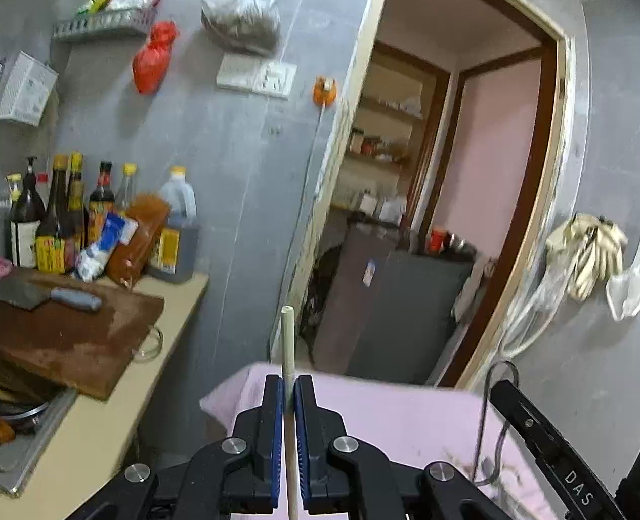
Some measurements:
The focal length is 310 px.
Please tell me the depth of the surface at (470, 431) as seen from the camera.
About 439 millimetres

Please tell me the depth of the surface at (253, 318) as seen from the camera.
About 791 millimetres

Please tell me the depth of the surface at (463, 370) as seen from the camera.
About 1025 millimetres

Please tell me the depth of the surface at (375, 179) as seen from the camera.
About 2104 millimetres

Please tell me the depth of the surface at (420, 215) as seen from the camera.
About 1977 millimetres

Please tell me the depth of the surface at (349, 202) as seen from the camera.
About 2021 millimetres

